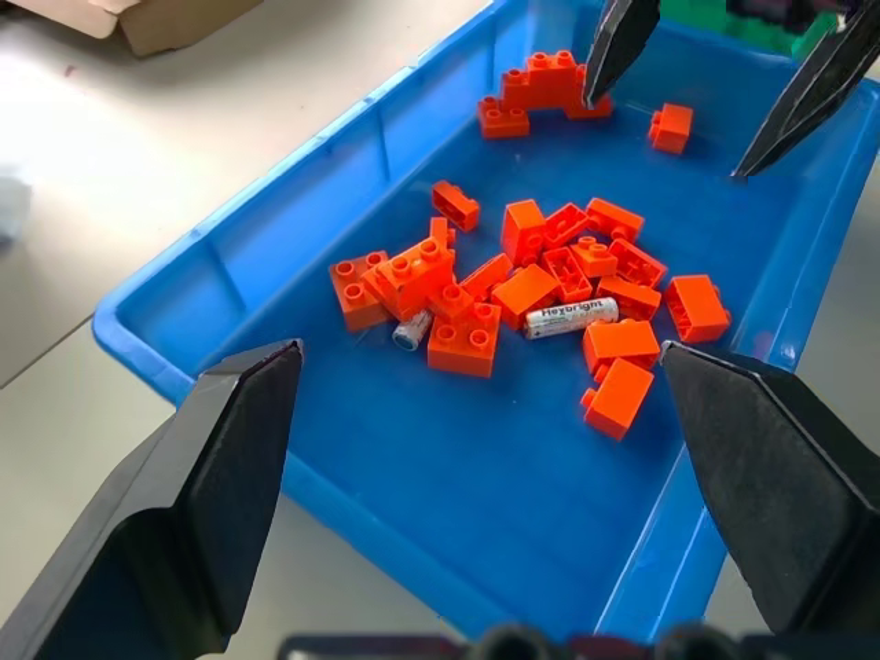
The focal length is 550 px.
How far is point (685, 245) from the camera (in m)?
0.287
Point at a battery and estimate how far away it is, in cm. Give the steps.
Pixel: (572, 316)
Edge pixels: (524, 326), (617, 308)
Apparent size = sqrt((617 - 524)^2 + (326 - 308)^2) = 95 px
True size: about 4.4 cm
Depth = focal length * true size / apparent size = 550 * 4.4 / 95 = 25.5 cm
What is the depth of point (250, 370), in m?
0.080
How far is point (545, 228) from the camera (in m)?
0.266
